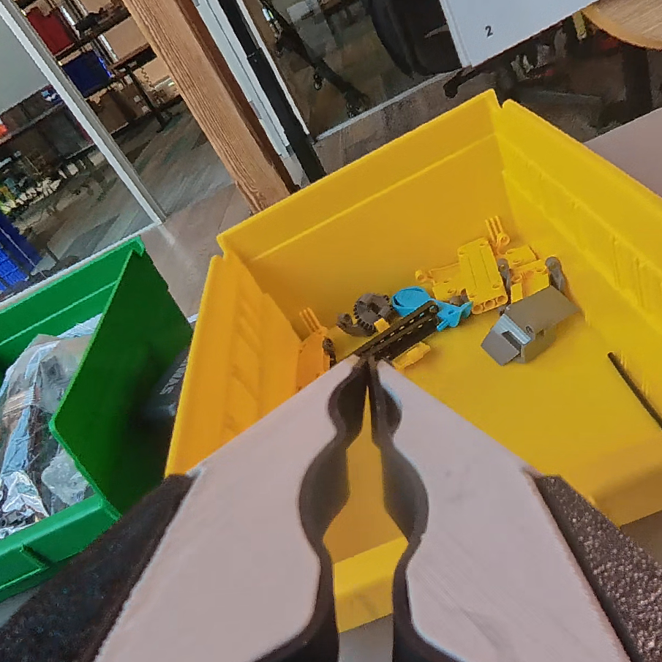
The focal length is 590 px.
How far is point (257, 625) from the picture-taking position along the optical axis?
0.223 feet

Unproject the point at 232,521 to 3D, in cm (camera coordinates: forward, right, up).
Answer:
(8.6, -1.4, -2.9)

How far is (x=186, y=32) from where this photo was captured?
2329mm

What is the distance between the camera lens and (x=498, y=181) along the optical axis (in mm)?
428

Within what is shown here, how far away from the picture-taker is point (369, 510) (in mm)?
302

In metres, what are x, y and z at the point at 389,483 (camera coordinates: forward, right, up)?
(0.105, 0.011, -0.029)

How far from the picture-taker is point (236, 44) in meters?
3.478

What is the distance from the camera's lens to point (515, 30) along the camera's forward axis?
210mm

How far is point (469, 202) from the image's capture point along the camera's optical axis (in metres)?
0.434

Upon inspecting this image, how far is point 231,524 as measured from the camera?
0.085 meters

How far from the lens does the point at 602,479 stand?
0.195 m
